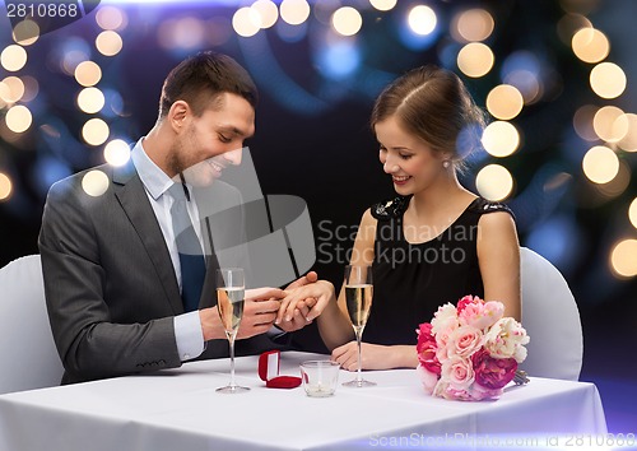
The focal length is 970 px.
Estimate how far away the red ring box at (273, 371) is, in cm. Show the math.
Endpoints: (263, 352), (293, 388)
Actual size ≈ 8.3 cm
Size in the image = √((293 - 263)² + (388 - 352)²) = 47 px
Depth = focal length × actual size / size in the image = 970 × 8.3 / 47 = 171.3 cm
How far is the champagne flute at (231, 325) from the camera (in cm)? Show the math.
Endpoints: (233, 268), (232, 393)
Actual size ≈ 21.6 cm
Size in the image = √((233 - 232)² + (393 - 268)²) = 125 px
Depth = focal length × actual size / size in the image = 970 × 21.6 / 125 = 167.6 cm
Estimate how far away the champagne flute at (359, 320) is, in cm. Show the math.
Endpoints: (359, 264), (359, 387)
Actual size ≈ 22.0 cm
Size in the image = 387 - 264 = 123 px
Depth = focal length × actual size / size in the image = 970 × 22.0 / 123 = 173.5 cm
